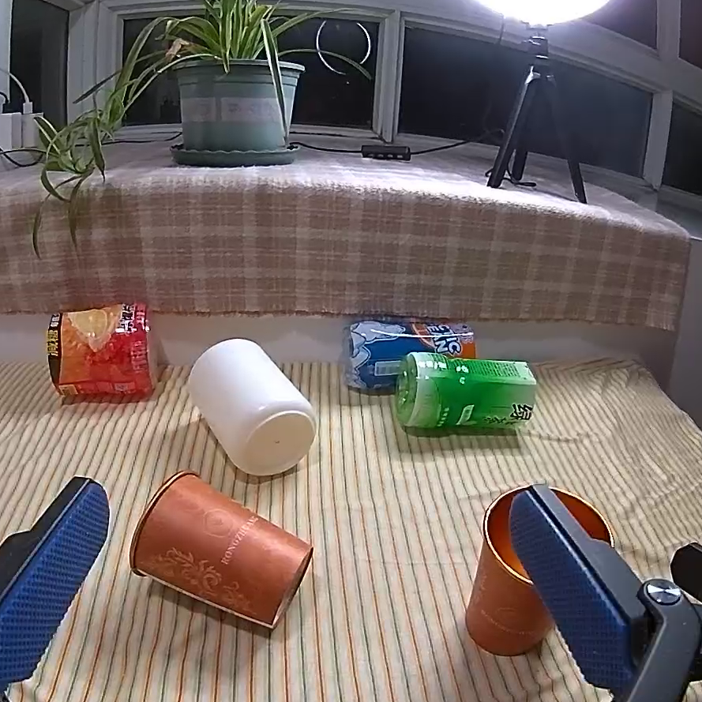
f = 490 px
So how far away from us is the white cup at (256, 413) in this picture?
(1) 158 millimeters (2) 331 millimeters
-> (2)
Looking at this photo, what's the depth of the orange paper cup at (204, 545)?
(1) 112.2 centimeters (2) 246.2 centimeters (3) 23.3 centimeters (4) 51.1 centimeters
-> (3)
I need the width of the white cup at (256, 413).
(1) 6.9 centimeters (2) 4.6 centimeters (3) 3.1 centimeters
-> (1)
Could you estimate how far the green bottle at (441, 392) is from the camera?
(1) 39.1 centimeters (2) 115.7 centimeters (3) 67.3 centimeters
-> (1)
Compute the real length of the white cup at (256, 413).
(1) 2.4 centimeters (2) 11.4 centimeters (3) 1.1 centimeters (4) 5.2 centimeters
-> (2)
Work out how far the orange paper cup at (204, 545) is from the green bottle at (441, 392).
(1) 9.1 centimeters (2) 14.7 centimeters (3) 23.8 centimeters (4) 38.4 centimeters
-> (3)
